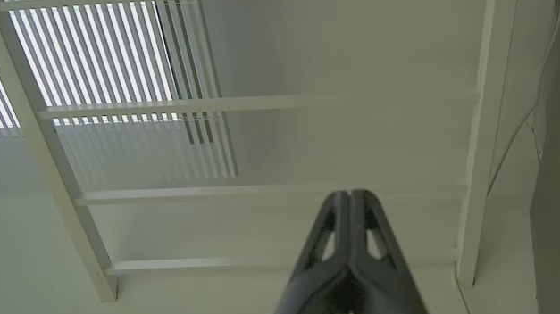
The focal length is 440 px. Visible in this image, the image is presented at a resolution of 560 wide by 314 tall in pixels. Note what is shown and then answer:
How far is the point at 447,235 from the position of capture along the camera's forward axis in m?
0.98

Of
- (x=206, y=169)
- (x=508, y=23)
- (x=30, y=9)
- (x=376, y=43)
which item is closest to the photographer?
(x=508, y=23)

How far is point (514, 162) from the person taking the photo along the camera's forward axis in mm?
1010

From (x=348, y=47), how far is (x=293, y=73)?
0.14 m

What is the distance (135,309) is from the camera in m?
1.07

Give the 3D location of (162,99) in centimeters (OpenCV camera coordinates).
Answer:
(-23.5, -11.8, 93.3)

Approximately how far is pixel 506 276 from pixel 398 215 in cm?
28.6

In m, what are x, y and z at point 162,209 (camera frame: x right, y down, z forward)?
(-0.283, 0.129, 1.117)

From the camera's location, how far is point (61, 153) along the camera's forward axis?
2.981ft

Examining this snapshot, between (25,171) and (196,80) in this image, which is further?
(25,171)

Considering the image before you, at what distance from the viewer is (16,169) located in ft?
4.13

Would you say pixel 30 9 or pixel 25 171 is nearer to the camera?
pixel 30 9

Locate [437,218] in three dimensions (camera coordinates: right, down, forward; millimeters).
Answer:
(374, 145, 998)

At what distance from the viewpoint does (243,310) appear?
103.0 centimetres

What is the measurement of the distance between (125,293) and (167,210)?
8.60 inches

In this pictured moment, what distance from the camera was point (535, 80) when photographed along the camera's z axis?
2.966 feet

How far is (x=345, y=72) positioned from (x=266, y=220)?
15.77 inches

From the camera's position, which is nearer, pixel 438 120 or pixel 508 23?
pixel 508 23

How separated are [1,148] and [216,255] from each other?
66.7cm

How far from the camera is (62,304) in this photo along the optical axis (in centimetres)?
110.6

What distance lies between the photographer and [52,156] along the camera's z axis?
2.921 feet

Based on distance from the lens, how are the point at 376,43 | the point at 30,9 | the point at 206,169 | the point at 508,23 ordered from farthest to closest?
the point at 206,169, the point at 376,43, the point at 30,9, the point at 508,23

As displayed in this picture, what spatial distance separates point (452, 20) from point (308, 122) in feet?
1.31
